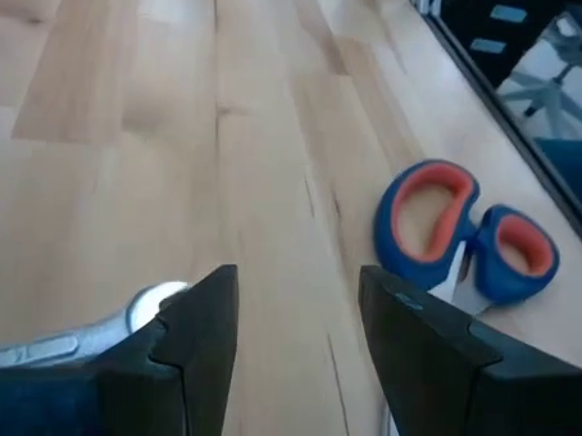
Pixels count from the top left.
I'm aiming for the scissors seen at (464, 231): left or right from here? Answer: Right
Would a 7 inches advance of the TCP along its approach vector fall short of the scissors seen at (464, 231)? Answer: No
